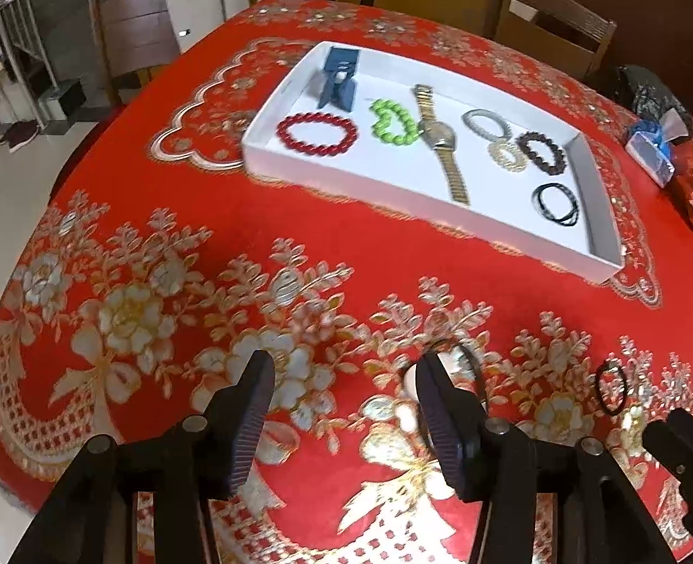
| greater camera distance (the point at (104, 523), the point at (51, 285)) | the point at (51, 285) |
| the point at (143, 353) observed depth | 7 in |
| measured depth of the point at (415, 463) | 7 in |
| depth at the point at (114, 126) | 11 in |
